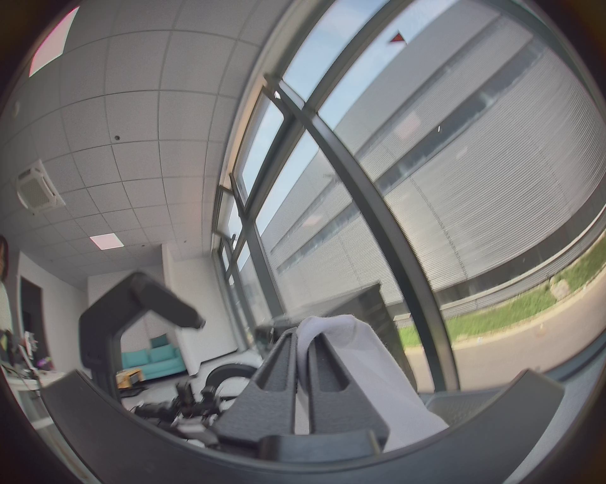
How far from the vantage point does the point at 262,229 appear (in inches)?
75.91

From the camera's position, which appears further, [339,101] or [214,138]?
[214,138]

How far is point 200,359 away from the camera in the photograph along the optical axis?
2.991 metres

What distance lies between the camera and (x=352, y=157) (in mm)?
754

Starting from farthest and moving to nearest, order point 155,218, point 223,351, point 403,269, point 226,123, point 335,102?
point 223,351 → point 155,218 → point 226,123 → point 335,102 → point 403,269

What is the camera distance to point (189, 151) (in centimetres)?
166.8

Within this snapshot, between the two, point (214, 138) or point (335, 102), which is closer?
point (335, 102)

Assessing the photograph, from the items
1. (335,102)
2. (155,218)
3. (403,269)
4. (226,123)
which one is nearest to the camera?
(403,269)

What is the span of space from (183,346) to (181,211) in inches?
106.47

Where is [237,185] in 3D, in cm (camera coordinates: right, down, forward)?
(-92.5, -81.8, 222.5)

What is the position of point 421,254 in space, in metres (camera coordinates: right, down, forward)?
(0.503, 0.056, 0.591)

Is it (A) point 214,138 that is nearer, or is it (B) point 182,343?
(A) point 214,138

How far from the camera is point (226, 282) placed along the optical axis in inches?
161.45

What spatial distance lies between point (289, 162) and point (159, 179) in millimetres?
1933

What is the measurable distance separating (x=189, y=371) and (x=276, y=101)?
455.0 centimetres

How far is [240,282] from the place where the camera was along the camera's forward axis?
119.64 inches

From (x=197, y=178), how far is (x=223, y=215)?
954 millimetres

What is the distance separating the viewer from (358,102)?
0.689 metres

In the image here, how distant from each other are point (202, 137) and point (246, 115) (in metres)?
0.612

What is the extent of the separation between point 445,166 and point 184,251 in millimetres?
4779

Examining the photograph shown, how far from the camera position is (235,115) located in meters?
1.513

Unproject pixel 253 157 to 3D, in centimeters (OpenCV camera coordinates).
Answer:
(-60.0, -106.4, 189.4)

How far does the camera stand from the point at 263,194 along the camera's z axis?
167.9 cm
